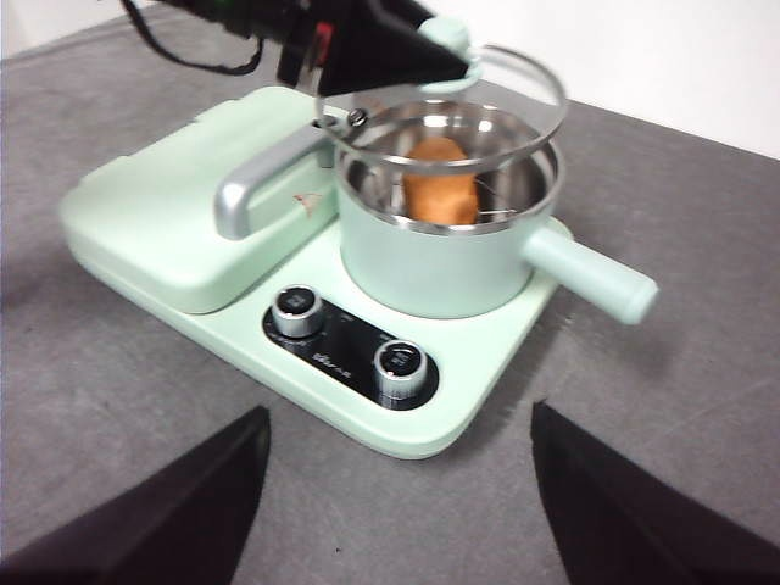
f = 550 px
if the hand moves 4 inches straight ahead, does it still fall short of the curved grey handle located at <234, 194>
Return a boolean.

True

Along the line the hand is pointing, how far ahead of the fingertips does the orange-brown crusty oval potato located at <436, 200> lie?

About 26 centimetres

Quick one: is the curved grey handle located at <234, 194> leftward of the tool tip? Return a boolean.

True

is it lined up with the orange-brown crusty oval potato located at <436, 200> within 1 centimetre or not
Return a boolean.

False

